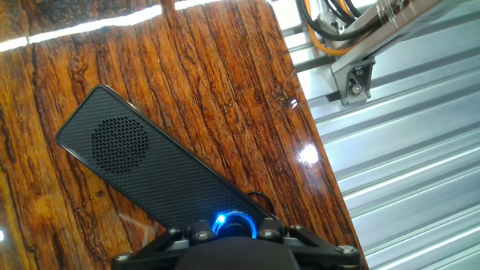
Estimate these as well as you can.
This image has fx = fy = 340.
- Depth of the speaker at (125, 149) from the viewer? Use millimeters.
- approx. 265 millimeters
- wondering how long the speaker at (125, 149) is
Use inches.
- approx. 5.4 inches
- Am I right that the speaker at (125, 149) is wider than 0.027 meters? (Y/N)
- Y
